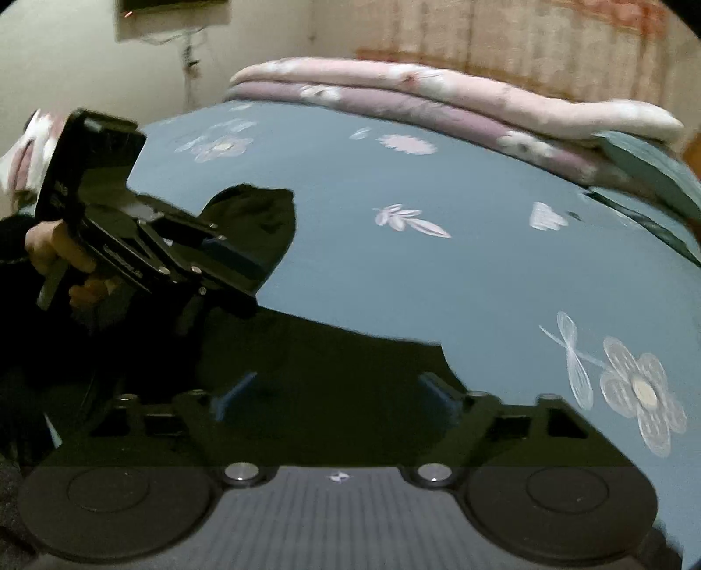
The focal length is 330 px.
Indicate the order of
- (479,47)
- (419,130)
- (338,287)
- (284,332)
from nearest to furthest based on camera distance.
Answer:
1. (284,332)
2. (338,287)
3. (419,130)
4. (479,47)

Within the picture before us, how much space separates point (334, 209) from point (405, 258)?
152mm

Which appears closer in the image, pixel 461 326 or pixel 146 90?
pixel 461 326

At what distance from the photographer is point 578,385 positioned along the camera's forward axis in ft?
0.873

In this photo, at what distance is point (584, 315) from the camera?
1.106ft

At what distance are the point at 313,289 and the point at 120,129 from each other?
0.840ft

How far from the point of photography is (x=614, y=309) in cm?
34.7

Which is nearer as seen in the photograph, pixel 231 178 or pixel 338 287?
pixel 338 287

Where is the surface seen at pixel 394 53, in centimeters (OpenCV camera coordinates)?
(42.7, -199.0, 202.7)

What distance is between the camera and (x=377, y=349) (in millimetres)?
280

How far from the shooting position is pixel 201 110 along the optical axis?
1203mm

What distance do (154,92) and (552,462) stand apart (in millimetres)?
2202

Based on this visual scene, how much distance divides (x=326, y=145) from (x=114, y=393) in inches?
27.09

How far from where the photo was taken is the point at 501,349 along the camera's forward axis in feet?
0.994

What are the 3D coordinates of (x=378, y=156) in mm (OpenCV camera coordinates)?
(84, -326, 675)

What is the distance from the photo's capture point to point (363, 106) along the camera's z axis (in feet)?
3.239

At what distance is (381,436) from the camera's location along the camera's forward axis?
0.751 ft

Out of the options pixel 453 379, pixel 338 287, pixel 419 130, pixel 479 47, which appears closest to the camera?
pixel 453 379

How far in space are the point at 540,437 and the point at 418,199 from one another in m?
0.514

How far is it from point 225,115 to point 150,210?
1050 millimetres

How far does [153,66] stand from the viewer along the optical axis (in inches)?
51.34

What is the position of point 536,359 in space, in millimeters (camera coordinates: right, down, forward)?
(205, 60, 293)

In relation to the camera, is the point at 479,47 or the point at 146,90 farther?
the point at 479,47
